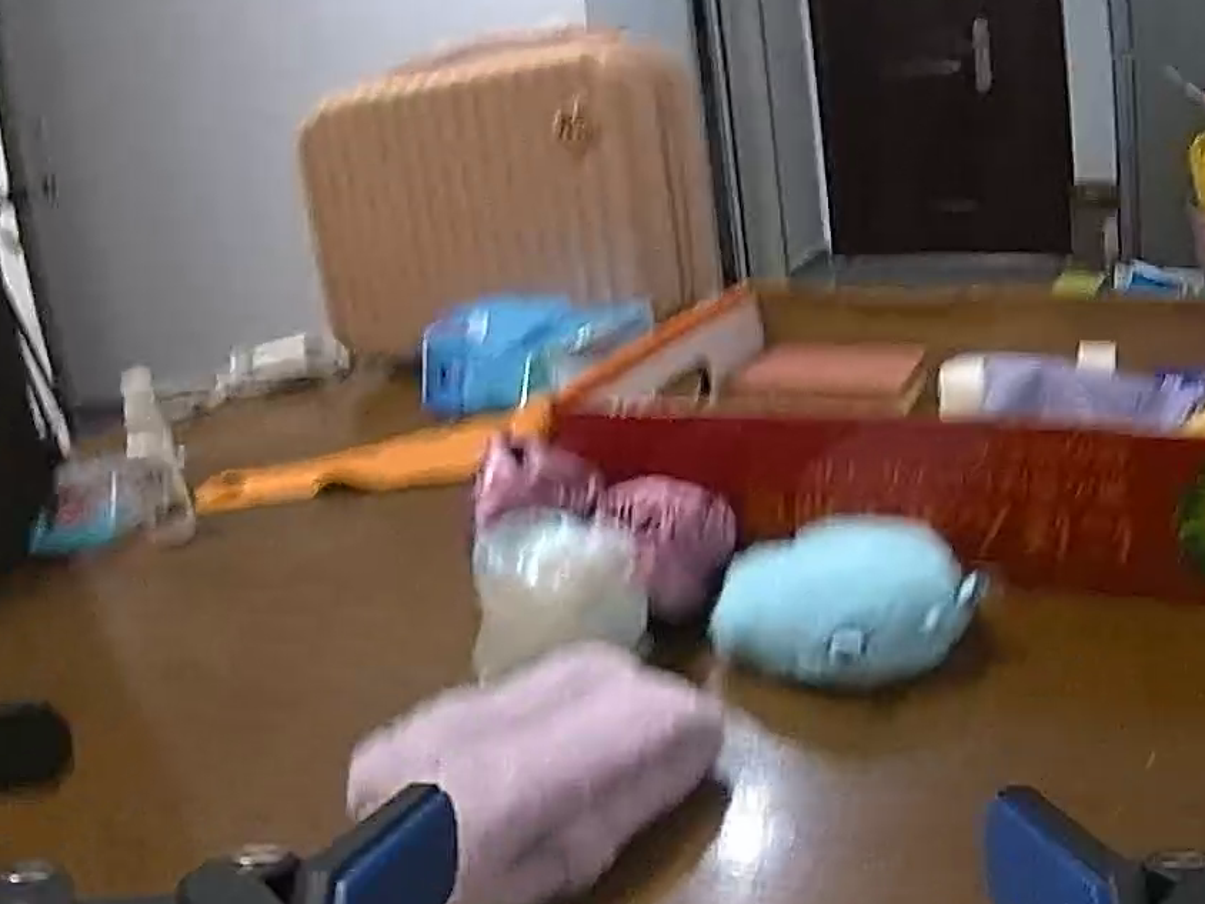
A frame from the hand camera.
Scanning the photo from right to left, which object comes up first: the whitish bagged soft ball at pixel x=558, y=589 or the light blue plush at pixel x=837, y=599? the light blue plush
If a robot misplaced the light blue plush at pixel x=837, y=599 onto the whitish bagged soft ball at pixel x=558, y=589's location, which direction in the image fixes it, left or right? right
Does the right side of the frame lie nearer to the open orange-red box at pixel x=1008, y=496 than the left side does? yes
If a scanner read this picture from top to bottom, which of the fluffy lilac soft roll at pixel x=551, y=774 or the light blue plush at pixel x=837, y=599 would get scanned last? the fluffy lilac soft roll
